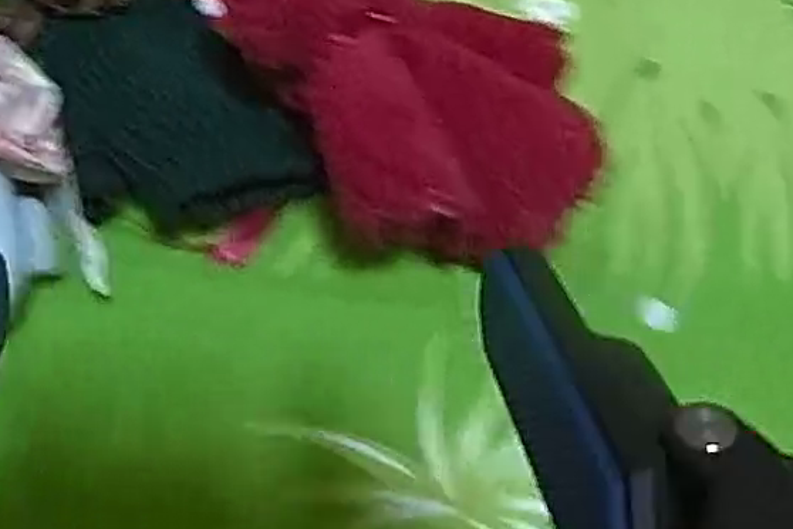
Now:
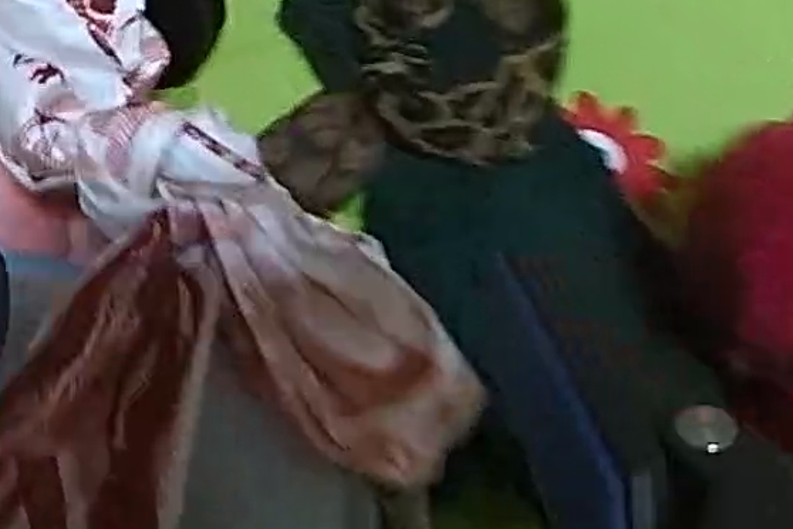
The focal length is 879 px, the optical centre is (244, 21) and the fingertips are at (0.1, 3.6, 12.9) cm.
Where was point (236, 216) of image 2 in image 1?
out of view
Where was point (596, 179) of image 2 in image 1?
[186, 16]
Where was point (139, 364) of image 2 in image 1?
out of view
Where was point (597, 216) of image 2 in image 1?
[185, 34]
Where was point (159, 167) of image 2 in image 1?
out of view
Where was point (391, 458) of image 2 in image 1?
[22, 148]
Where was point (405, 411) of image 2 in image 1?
[18, 112]
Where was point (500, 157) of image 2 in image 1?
[108, 6]
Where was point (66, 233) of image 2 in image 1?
out of view
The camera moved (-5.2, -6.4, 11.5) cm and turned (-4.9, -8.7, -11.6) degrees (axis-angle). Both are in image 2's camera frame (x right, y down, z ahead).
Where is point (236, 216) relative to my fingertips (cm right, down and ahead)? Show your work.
Same point in image 1: out of view, so can't triangulate
Depth by eye: about 13.5 cm
Right of the camera = (x - centre x) * depth / focal length = (236 - 244) * 13.5 / 879 = -0.1 cm
Down from the camera = (y - centre y) * depth / focal length = (216 - 21) * 13.5 / 879 = 3.0 cm
Offset = (right, down, depth) - fingertips = (-0.1, 3.0, 13.5) - (0.1, 3.6, 12.9) = (-0.2, -0.6, 0.6) cm
Between the fingers? maybe
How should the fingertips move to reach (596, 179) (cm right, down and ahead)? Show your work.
Same point in image 1: (186, 16)
Lens distortion: too large to triangulate
Depth by eye: about 19.0 cm
Right of the camera: about 8.2 cm
Down from the camera: about 3.7 cm
Offset = (right, down, depth) - fingertips = (8.2, 3.7, 19.0) - (0.1, 3.6, 12.9) = (8.1, 0.1, 6.1) cm
Between the fingers? no
